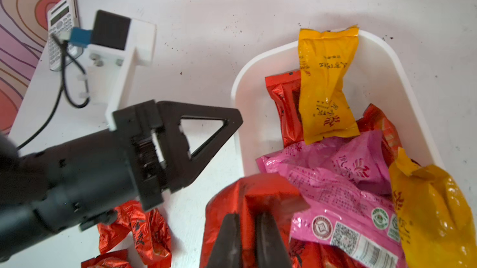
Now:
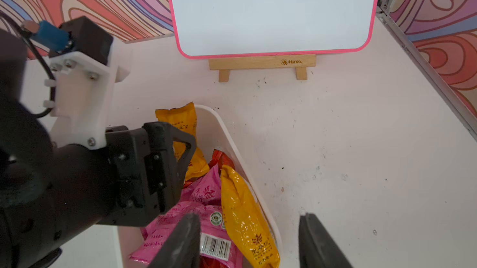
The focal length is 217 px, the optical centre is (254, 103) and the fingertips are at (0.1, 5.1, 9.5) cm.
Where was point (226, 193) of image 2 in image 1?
[433, 211]
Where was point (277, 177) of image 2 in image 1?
out of view
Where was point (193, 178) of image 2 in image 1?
[334, 138]
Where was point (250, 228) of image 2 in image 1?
out of view
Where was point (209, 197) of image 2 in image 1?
[361, 175]
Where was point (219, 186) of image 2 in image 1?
[378, 165]
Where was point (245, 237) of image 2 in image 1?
out of view
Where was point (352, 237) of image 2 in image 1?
out of view
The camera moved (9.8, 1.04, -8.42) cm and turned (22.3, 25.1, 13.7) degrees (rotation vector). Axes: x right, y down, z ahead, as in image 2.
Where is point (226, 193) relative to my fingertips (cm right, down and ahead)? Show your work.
Match in image 1: (433, 211)
Lens distortion: small
Without the rotation = (433, 211) rotated by (-22.3, -25.1, -13.7) degrees = (360, 257)
Disparity in x = 360 - 226 = 134 px
Pixels from centre = 360 - 254 = 106 px
Depth = (focal length · move right - pixels from centre · move ahead) / disparity = (217 · 9.8 - 106 · (-8.42)) / 134 = (2126.6 - (-892.52)) / 134 = 3019.12 / 134 = 22.5 cm
Right of the camera ≈ -3.0 cm
Down from the camera ≈ 8.7 cm
Offset = (right, down, depth) - fingertips = (-3.0, 8.7, 22.5) - (0.1, 5.1, 9.5) = (-3.1, 3.6, 13.0) cm
Would closing now pinch that exact spot? no
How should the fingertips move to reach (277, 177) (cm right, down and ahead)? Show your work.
Match in image 1: out of view, so can't triangulate
Depth ≈ 33.4 cm
Right of the camera ≈ 3.5 cm
Down from the camera ≈ 10.7 cm
Offset = (right, down, depth) - fingertips = (3.5, 10.7, 33.4) - (0.1, 5.1, 9.5) = (3.4, 5.6, 23.9) cm
Would closing now pinch that exact spot? no
